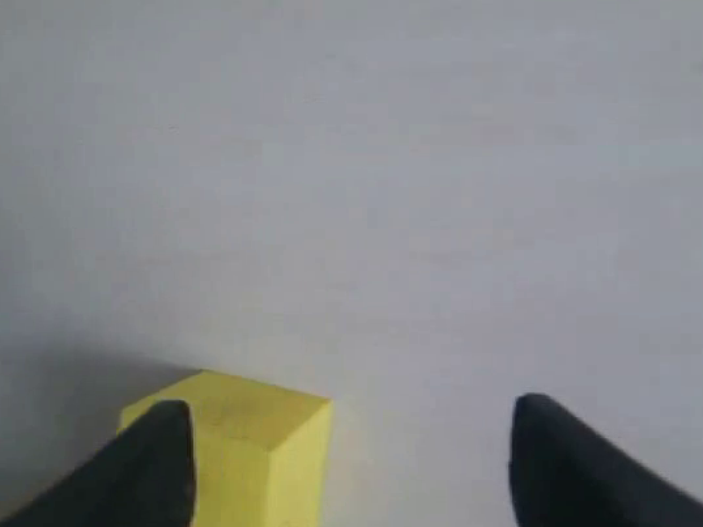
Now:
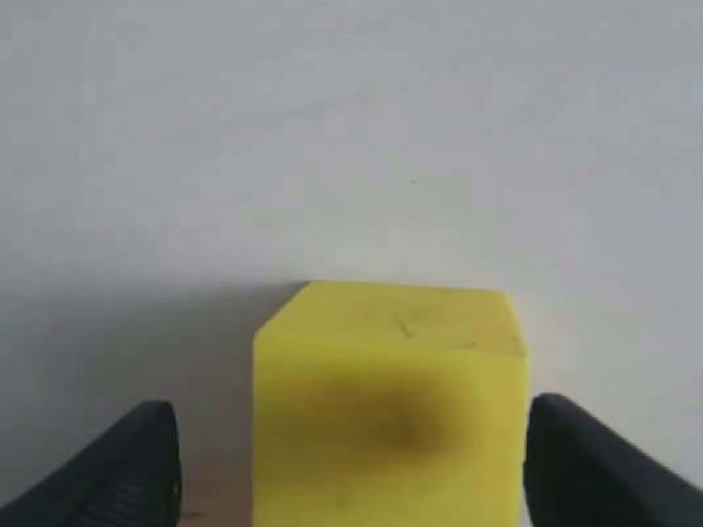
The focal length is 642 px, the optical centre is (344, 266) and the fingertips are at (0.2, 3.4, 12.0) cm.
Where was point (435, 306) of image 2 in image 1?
[262, 403]
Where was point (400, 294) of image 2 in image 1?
[251, 391]
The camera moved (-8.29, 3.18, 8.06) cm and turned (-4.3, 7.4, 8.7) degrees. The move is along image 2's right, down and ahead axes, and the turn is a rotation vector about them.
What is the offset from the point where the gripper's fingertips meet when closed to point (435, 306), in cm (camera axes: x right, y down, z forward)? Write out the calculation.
Match in image 1: (262, 403)
Lens distortion: small
Corrected for the turn = (262, 403) rotated by (4.3, -7.4, -8.7) degrees = (196, 373)
Parallax in x = 196 - 435 = -239 px
Pixels from centre = 196 - 344 = -148 px
Depth = (focal length * move right - pixels from centre * move ahead) / parallax = (642 * (-8.29) - (-148) * 8.06) / (-239) = (-5322.18 - (-1192.88)) / (-239) = -4129.3 / (-239) = 17.3 cm
Right of the camera = (x - centre x) * depth / focal length = (435 - 344) * 17.3 / 642 = 2.5 cm
Down from the camera = (y - centre y) * depth / focal length = (306 - 266) * 17.3 / 642 = 1.1 cm
From the fingertips = (right, down, depth) - fingertips = (2.5, 1.1, 17.3) - (0.2, 3.4, 12.0) = (2.3, -2.3, 5.3) cm
If I closed now, would that point be between the fingertips? no
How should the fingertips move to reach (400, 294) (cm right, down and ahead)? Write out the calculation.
Match in image 1: (251, 391)
Lens distortion: small
Corrected for the turn = (251, 391) rotated by (4.3, -7.4, -8.7) degrees = (183, 363)
Parallax in x = 183 - 400 = -217 px
Pixels from centre = 183 - 344 = -161 px
Depth = (focal length * move right - pixels from centre * move ahead) / parallax = (642 * (-8.29) - (-161) * 8.06) / (-217) = (-5322.18 - (-1297.66)) / (-217) = -4024.52 / (-217) = 18.5 cm
Right of the camera = (x - centre x) * depth / focal length = (400 - 344) * 18.5 / 642 = 1.6 cm
Down from the camera = (y - centre y) * depth / focal length = (294 - 266) * 18.5 / 642 = 0.8 cm
From the fingertips = (right, down, depth) - fingertips = (1.6, 0.8, 18.5) - (0.2, 3.4, 12.0) = (1.4, -2.6, 6.5) cm
If I closed now, would that point be between the fingertips? no
